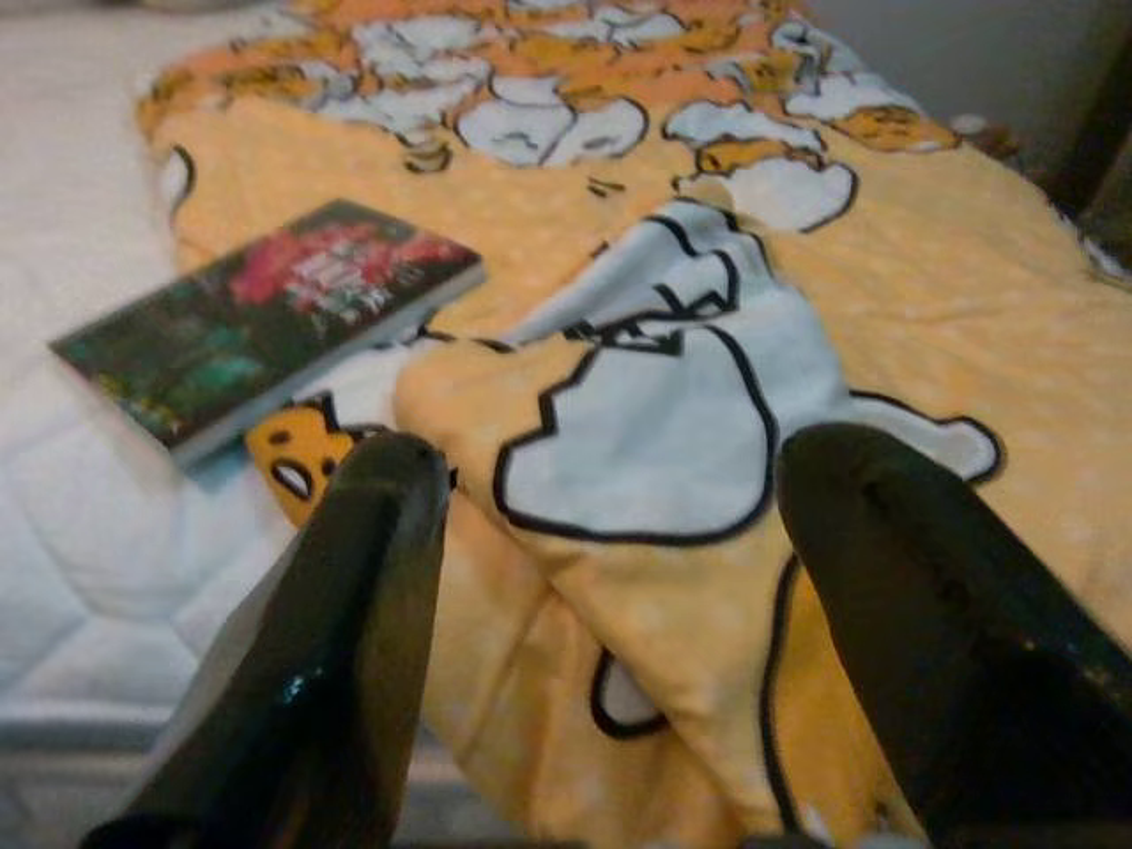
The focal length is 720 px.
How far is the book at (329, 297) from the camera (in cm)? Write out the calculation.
Physical size ≈ 19.6 cm
Edges: (117, 405), (445, 239)
Size in pixels = √((445 − 117)² + (405 − 239)²) = 368 px
Distance from the camera = focal length × physical size ÷ size in pixels = 720 × 19.6 ÷ 368 = 38.3 cm
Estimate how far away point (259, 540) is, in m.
0.314
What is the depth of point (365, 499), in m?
0.077
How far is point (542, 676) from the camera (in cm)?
26.3
